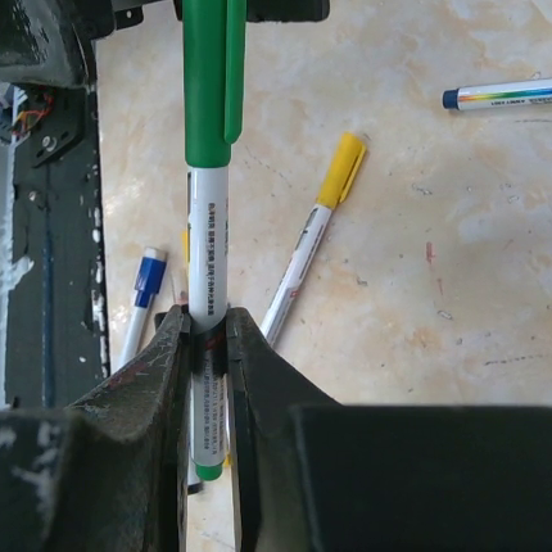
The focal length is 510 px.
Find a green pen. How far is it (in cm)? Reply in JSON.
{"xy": [212, 0], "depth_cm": 10.3}
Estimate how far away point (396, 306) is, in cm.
23.9
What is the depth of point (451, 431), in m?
0.033
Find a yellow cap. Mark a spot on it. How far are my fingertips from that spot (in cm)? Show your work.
Where the fingertips would meet: at (215, 316), depth ≈ 14.9 cm
Yellow cap: at (352, 150), depth ≈ 26.6 cm
Ahead = object depth - fingertip depth = 26.6 - 14.9 = 11.7 cm
Right of the fingertips ≈ 6.9 cm
Down from the fingertips ≈ -7.2 cm
Total distance = sqrt(ahead^2 + right^2 + down^2) = sqrt(11.7^2 + 6.9^2 + (-7.2)^2) = 15.4 cm
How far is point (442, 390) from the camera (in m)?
0.217
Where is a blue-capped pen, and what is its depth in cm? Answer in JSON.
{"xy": [153, 263], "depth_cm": 33.1}
